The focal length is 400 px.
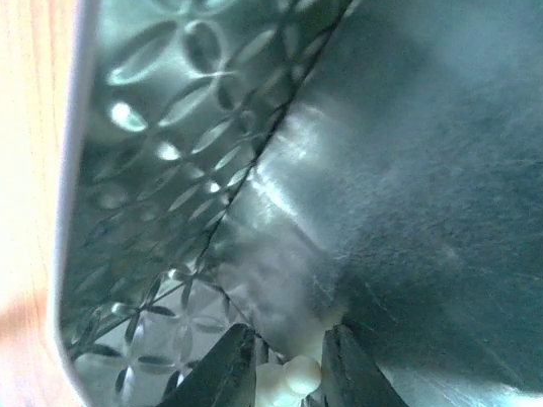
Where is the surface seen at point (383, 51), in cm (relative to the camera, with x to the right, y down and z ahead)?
(1.9, -2.6, 6.7)

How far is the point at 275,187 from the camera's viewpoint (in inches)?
3.68

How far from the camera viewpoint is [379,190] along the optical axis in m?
0.077

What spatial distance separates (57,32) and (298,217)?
0.108 metres

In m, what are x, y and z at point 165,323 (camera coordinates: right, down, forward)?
(-0.027, 0.030, 0.101)

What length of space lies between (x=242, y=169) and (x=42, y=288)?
21.9 centimetres

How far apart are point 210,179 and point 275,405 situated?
0.173ft

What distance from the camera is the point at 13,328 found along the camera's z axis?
0.349 metres

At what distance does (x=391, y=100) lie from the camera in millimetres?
69

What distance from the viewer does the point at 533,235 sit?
2.42 inches

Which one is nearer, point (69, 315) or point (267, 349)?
point (69, 315)

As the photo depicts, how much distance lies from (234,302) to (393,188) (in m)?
0.064

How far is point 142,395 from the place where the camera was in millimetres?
89

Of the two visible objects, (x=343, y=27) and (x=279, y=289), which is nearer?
(x=343, y=27)

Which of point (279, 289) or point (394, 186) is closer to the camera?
point (394, 186)

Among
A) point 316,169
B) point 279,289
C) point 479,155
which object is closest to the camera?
point 479,155

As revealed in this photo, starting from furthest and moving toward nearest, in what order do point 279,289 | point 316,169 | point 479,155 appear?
1. point 279,289
2. point 316,169
3. point 479,155

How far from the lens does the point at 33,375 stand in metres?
0.365

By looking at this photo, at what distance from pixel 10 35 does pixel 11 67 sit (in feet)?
0.046

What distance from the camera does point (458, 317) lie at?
7.5 centimetres

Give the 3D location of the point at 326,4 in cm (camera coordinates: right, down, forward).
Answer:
(0.9, -3.1, 6.2)

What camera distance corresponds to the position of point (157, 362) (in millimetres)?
94

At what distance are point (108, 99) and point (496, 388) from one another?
0.084 meters
